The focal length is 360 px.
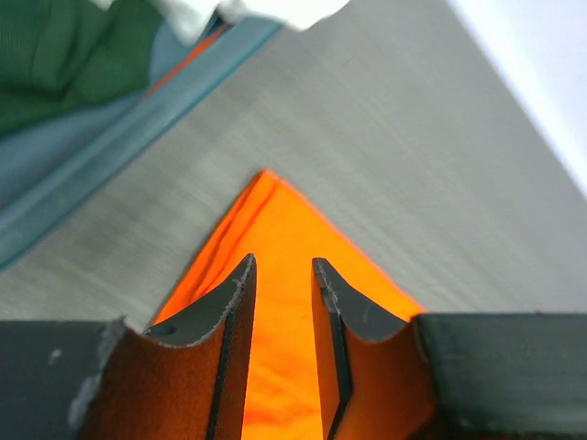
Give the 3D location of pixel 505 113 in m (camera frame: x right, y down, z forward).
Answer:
(0.285, -0.147, 0.480)

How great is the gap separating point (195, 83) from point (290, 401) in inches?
8.05

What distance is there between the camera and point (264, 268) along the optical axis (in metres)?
0.25

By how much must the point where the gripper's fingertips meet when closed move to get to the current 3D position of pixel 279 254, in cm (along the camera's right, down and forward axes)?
(-0.7, 0.5, 10.8)

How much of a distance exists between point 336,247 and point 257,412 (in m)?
0.13

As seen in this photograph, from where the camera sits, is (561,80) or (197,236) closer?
(197,236)

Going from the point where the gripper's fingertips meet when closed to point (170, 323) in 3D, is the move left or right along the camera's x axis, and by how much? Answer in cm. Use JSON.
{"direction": "left", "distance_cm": 2.6}

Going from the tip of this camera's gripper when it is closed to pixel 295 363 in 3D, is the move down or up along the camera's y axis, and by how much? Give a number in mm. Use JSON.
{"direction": "down", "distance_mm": 80}

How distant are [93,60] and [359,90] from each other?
235 mm

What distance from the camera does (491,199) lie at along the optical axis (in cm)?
42.5

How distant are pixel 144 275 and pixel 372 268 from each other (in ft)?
0.59

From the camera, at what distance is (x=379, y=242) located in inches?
12.37

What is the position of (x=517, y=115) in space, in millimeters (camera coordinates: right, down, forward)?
(312, -150, 498)

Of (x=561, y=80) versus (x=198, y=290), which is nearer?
(x=198, y=290)

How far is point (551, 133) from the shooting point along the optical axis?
0.52 meters

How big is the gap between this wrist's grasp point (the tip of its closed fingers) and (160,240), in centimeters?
10.3

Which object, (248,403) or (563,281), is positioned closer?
(248,403)

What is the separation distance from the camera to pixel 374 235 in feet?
1.03

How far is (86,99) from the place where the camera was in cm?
15.0

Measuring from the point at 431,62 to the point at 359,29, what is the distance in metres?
0.11

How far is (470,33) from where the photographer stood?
459 mm

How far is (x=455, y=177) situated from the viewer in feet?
1.29

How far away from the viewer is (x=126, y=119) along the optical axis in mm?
152

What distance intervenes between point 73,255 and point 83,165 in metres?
0.08

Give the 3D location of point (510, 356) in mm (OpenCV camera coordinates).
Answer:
(20, 12, 33)

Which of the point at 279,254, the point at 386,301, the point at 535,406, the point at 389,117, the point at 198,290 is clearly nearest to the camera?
the point at 535,406

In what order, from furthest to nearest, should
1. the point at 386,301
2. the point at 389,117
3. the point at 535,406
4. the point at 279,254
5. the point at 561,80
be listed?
the point at 561,80 → the point at 389,117 → the point at 386,301 → the point at 279,254 → the point at 535,406
